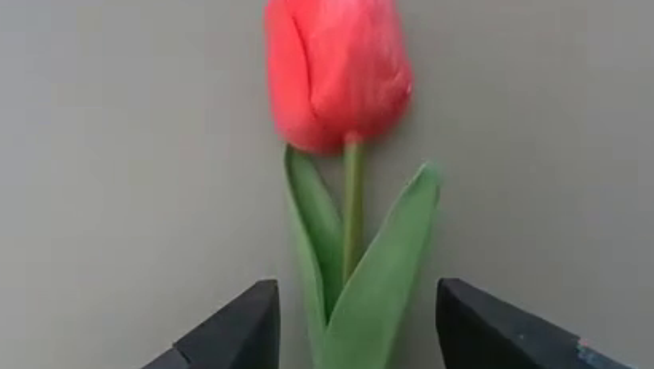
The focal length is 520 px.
* **distance from camera to pixel (34, 80) (meters):** 0.137
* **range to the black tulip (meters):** Not found
* **measured depth of pixel (651, 249) (meters):** 0.134
* **est. distance pixel (421, 166) to the bud at (338, 40) (meters):** 0.040
